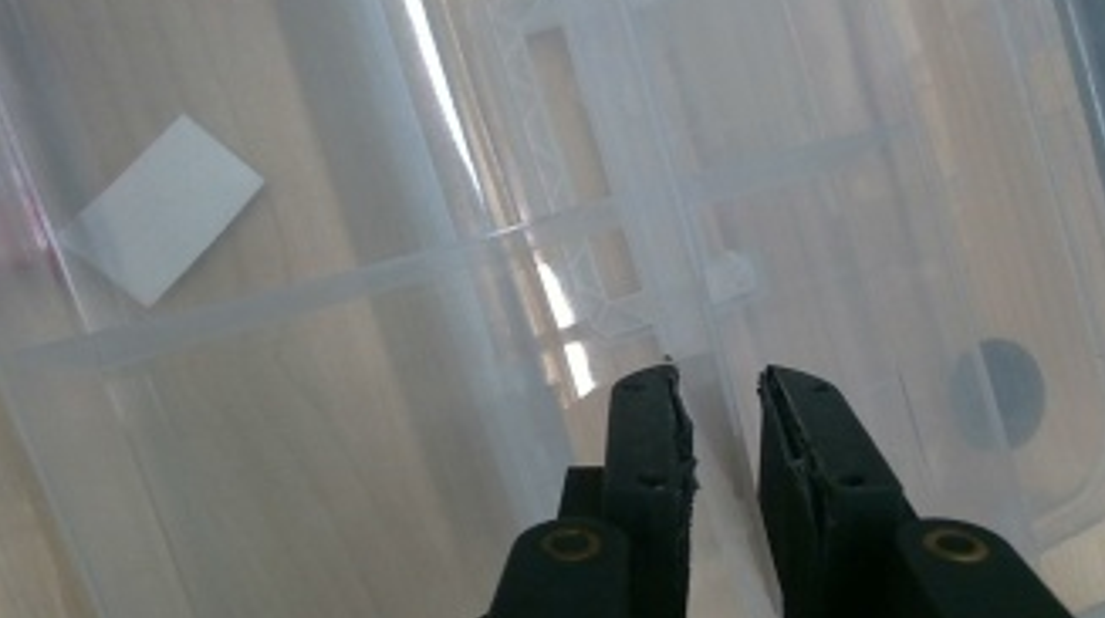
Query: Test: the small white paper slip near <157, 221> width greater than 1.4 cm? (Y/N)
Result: Y
